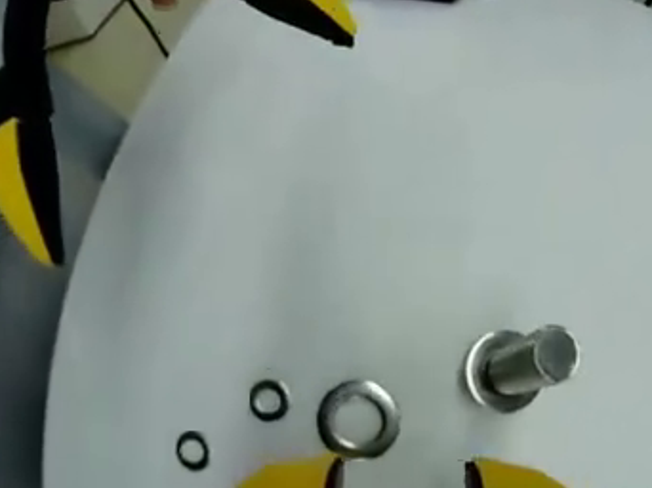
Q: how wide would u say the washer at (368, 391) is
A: Approximately 1.4 in.
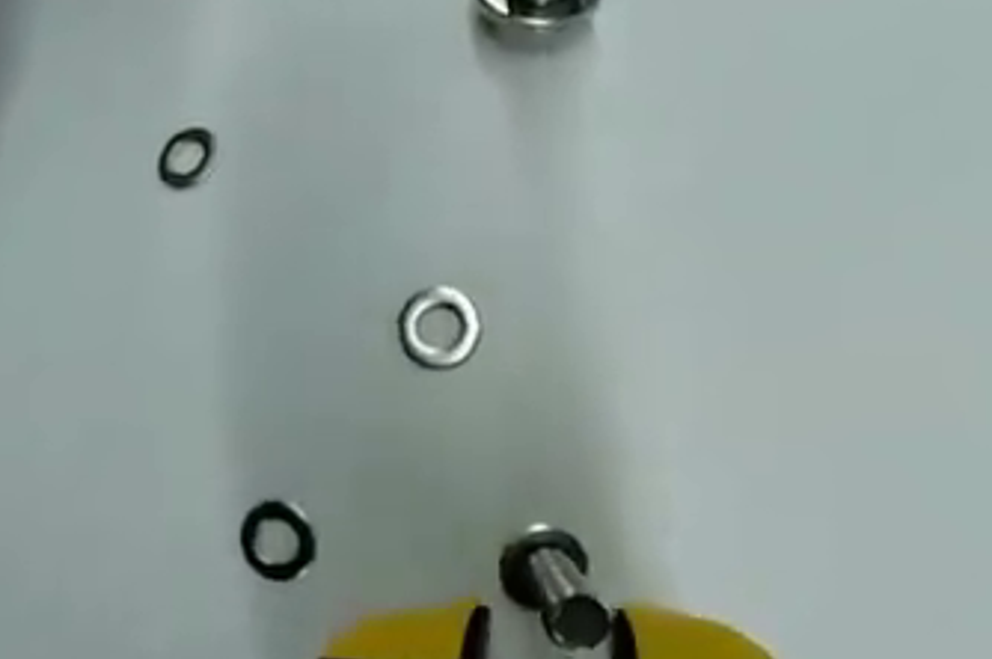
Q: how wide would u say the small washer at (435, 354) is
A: Approximately 0.7 in.
